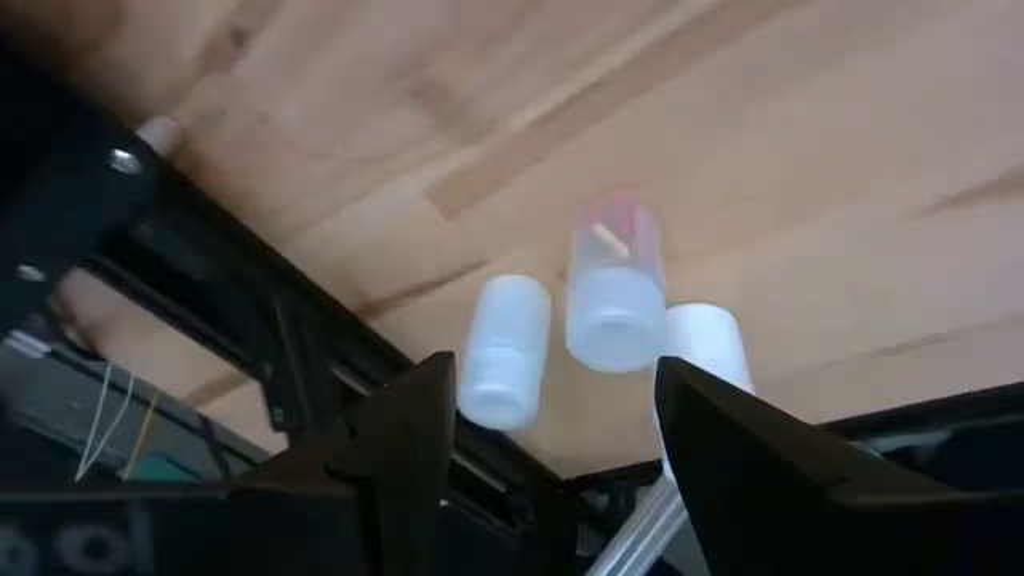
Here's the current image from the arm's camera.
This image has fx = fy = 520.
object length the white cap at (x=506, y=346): 3 inches
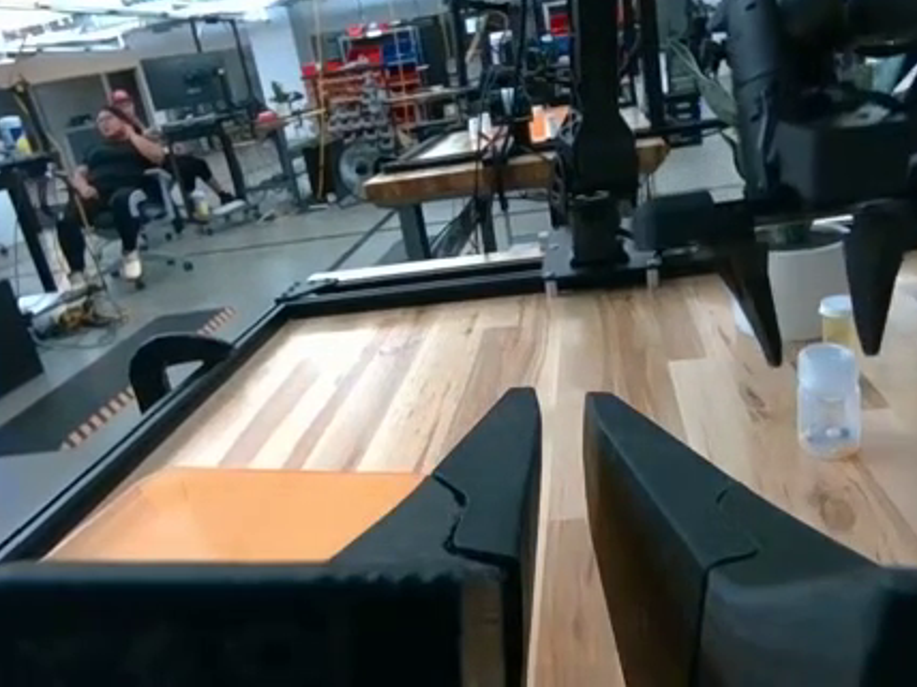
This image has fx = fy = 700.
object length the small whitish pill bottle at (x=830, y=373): 3 inches
